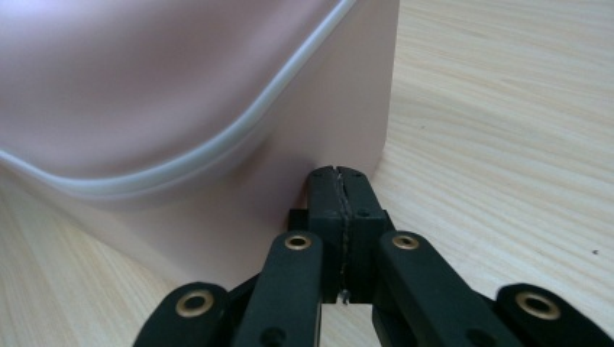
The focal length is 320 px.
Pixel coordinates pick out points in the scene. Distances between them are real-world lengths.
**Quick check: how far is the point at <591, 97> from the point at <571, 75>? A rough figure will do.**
My estimate is 3 cm.

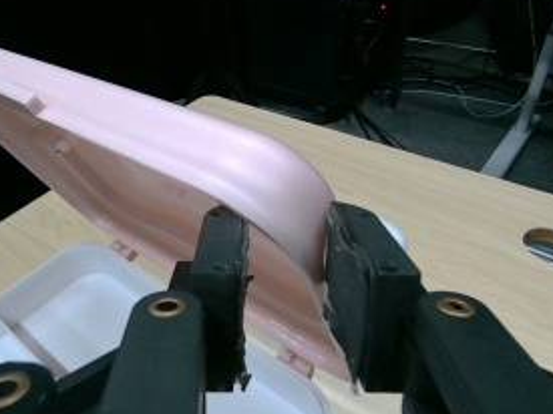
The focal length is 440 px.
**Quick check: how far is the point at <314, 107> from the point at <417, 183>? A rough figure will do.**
My estimate is 135 cm.

